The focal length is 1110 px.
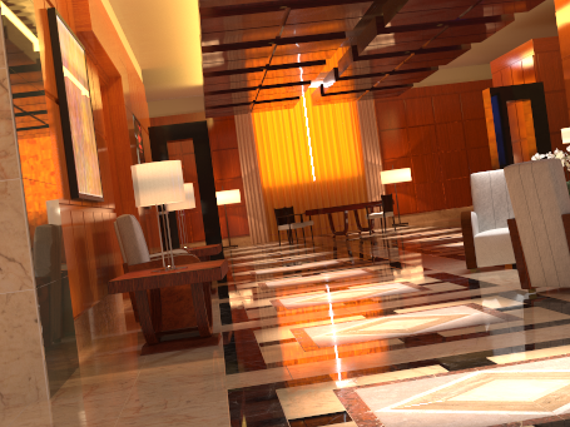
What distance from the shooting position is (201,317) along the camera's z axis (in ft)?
24.4

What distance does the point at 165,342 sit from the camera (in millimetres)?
7717

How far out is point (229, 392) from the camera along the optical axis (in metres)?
5.45

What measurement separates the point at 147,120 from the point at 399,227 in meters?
8.38

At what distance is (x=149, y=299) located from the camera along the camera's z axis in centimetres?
858

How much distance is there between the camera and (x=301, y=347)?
6.79m

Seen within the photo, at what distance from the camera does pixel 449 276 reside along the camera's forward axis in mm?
10685

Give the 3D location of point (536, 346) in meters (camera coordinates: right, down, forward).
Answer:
(1.27, 0.67, 5.54)

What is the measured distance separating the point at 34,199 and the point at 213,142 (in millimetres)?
24116

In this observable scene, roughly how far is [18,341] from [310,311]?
11.1 feet

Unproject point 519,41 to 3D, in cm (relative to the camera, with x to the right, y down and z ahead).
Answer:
(574, -421, 2680)

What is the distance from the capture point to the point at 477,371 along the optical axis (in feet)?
16.6

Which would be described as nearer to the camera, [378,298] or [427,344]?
[427,344]

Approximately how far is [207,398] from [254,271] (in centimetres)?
1099

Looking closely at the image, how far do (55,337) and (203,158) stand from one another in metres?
12.4

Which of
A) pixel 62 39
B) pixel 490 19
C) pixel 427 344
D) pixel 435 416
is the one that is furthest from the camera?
pixel 490 19

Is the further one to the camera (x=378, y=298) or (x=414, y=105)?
(x=414, y=105)

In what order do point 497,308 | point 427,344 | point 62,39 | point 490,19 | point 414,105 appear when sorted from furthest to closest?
point 414,105 → point 490,19 → point 62,39 → point 497,308 → point 427,344

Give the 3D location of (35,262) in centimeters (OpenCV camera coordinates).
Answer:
(-134, 26, 615)

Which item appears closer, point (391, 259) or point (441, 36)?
point (391, 259)

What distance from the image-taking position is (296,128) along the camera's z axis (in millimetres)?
30456

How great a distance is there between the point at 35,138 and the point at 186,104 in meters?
23.8

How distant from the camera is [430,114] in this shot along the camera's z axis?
30.8 meters
